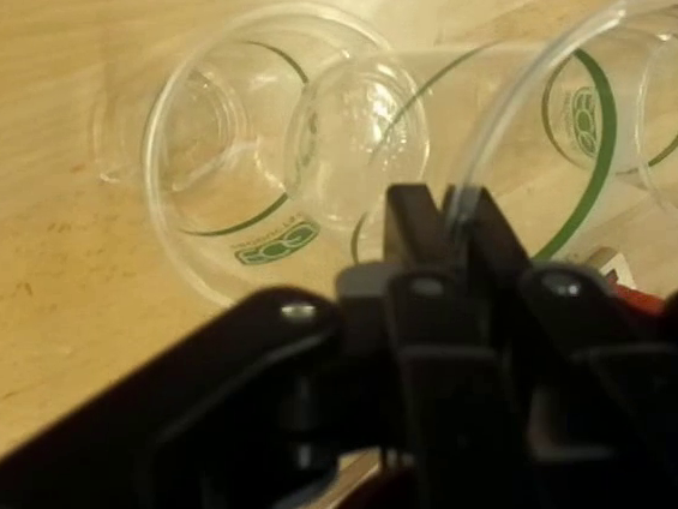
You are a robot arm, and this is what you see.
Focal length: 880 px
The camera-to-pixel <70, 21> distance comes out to 31.9 cm.
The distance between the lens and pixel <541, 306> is 12.4 cm.
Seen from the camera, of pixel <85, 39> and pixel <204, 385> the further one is pixel <85, 39>.
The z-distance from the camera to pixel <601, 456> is 9.7 cm.
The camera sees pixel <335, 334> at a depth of 12.0 cm.
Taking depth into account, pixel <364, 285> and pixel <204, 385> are 4.3 cm apart.
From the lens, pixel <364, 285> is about 14.0 cm away.
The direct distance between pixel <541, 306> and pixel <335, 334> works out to 2.9 cm.
